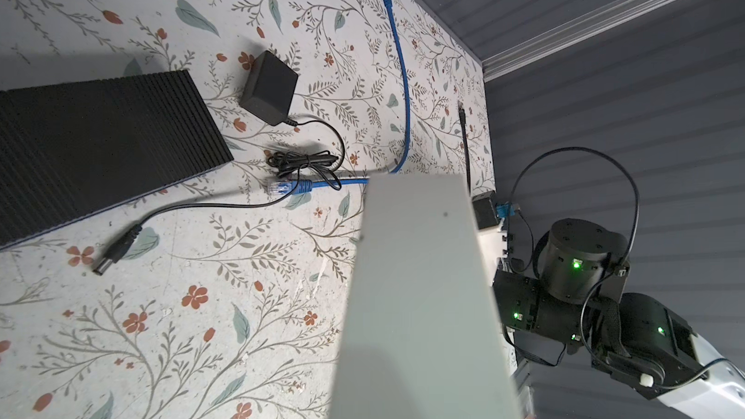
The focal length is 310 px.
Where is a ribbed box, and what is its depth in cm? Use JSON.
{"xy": [81, 149], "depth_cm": 17.6}
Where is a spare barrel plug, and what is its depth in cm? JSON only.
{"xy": [115, 250], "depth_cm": 19.8}
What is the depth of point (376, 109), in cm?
43.6
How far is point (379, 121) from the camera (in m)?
0.44
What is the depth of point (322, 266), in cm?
33.1
